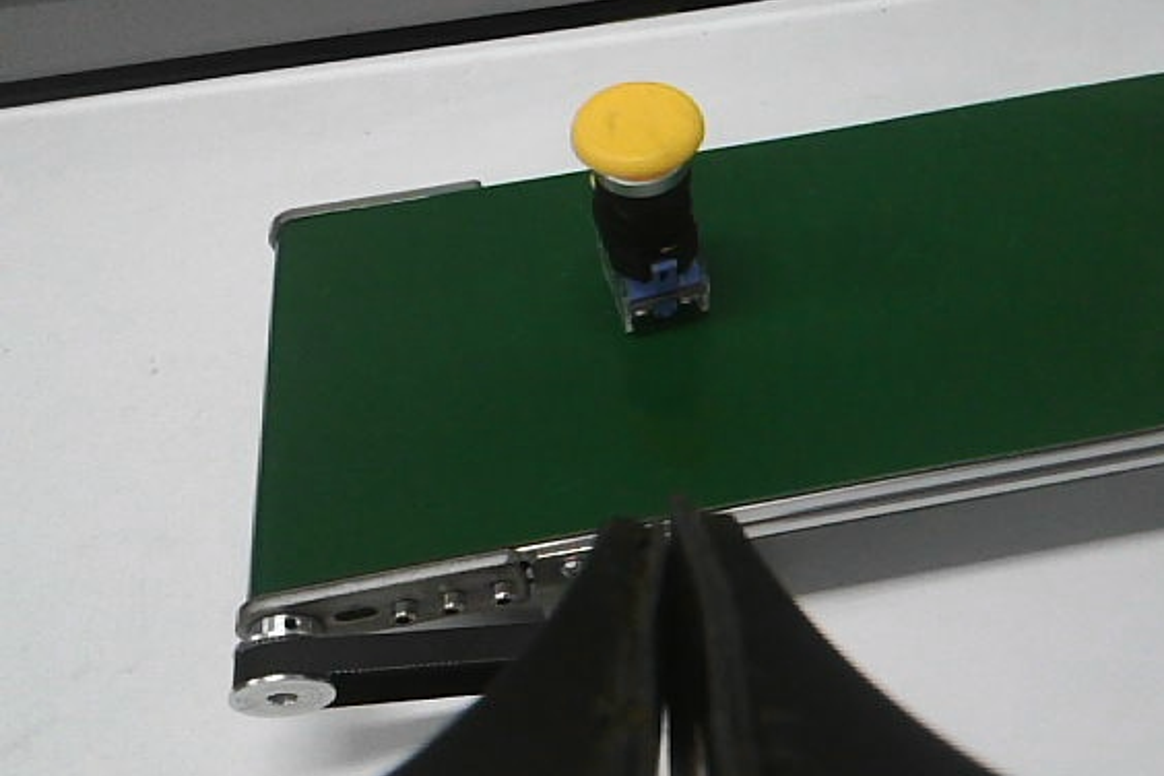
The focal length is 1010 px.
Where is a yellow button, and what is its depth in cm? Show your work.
Pixel: (640, 128)
Edge pixels: (572, 132), (702, 132)
Size in the image = 702 − 572 = 130 px
True size ≈ 3.6 cm
Distance from the camera = focal length × true size / size in the image = 1010 × 3.6 / 130 = 28.0 cm
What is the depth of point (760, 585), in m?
0.09
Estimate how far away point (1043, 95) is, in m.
0.39
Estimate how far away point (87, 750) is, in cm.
33.4
